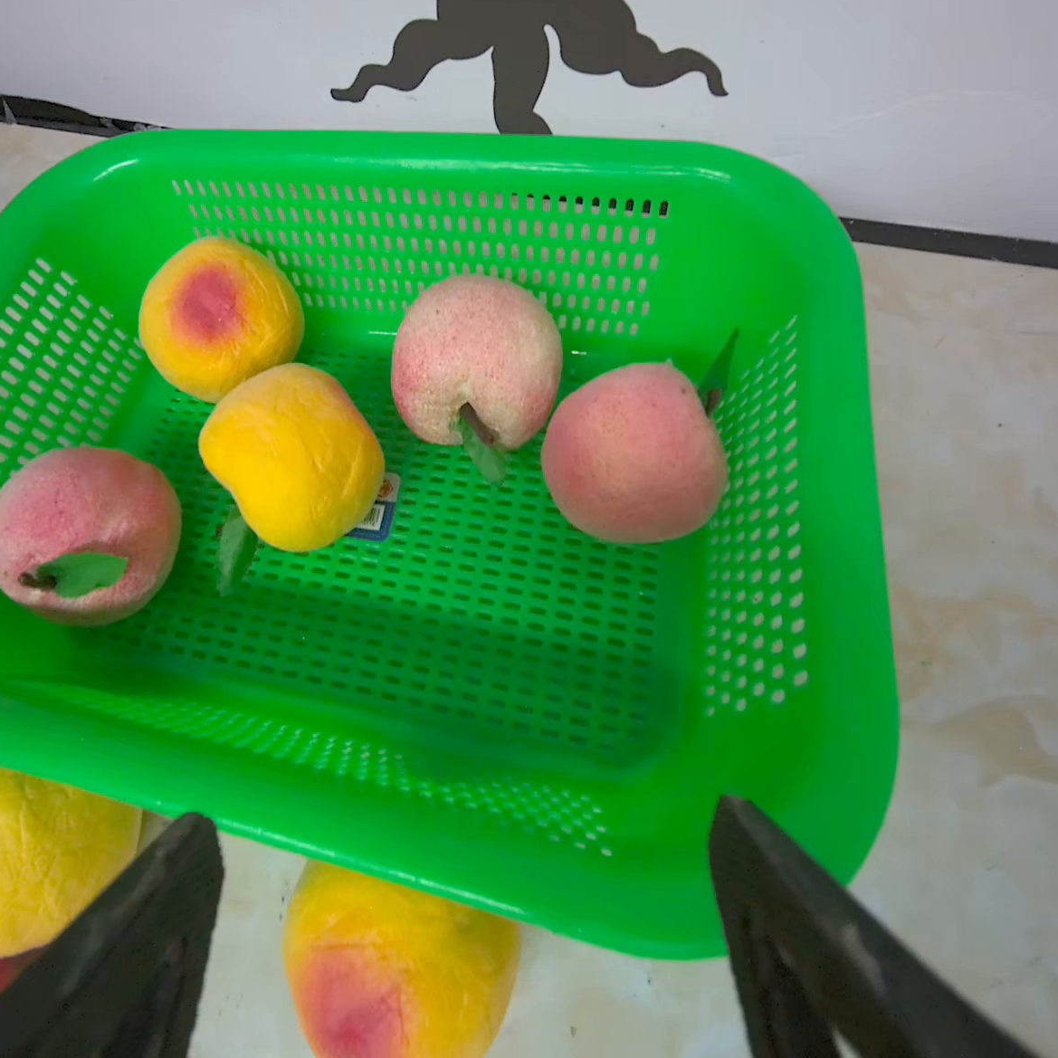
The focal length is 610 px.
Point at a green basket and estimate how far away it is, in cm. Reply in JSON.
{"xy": [474, 705], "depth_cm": 26.6}
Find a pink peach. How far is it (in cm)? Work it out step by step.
Pixel: (480, 339)
Opposite edges: (393, 354), (561, 369)
Size in pixels = √((561 − 393)² + (369 − 354)²) = 169 px
Actual size ≈ 7.5 cm
Distance = focal length × actual size ÷ size in pixels = 610 × 7.5 ÷ 169 = 27.1 cm
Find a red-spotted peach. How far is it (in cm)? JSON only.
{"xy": [81, 524], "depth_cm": 25.0}
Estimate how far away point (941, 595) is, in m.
0.26
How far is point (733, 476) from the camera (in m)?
0.25
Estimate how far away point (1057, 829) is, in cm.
22.2
